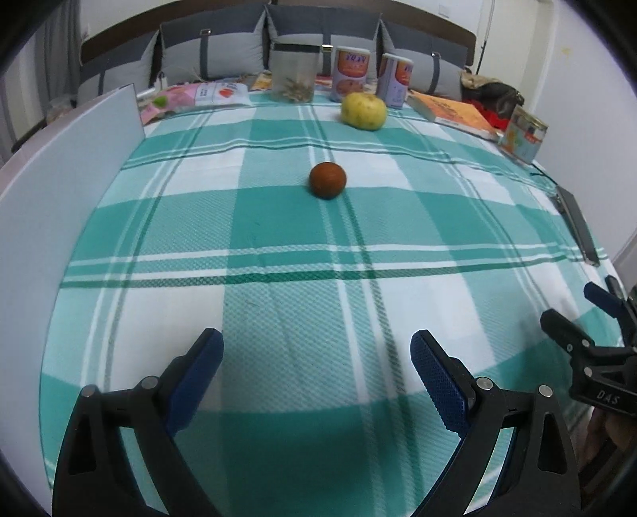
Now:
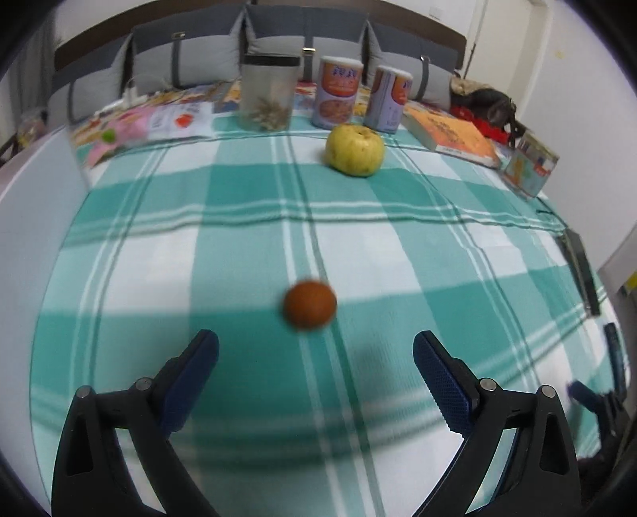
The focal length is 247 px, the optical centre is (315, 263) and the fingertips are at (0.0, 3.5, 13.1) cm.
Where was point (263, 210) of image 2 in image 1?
[293, 141]
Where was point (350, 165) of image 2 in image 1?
[359, 120]
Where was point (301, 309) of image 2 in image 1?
[320, 177]
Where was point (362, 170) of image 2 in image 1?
[368, 124]
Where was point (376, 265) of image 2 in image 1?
[378, 173]
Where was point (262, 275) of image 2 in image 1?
[293, 171]
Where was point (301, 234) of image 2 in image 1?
[322, 153]
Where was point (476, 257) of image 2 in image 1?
[463, 183]
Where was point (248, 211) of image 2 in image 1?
[282, 142]
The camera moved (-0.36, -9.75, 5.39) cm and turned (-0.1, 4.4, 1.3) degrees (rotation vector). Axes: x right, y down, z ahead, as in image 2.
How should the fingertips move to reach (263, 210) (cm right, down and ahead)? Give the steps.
Match in image 1: (293, 141)
Lens distortion: too large to triangulate
Depth by eye ~ 21.2 cm
Right of the camera ~ -4.6 cm
Down from the camera ~ -4.7 cm
From the fingertips = (right, down, depth) - fingertips = (-4.6, -4.7, 21.2) - (0.0, 3.5, 13.1) = (-4.6, -8.2, 8.1) cm
Is that point where the fingertips would close? no
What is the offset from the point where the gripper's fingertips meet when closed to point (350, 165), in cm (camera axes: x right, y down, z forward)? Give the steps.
Match in image 1: (359, 120)
Lens distortion: too large to triangulate
Depth by eye ~ 24.9 cm
Right of the camera ~ 3.7 cm
Down from the camera ~ -10.5 cm
From the fingertips = (right, down, depth) - fingertips = (3.7, -10.5, 24.9) - (0.0, 3.5, 13.1) = (3.7, -14.0, 11.8) cm
Is that point where the fingertips would close? no
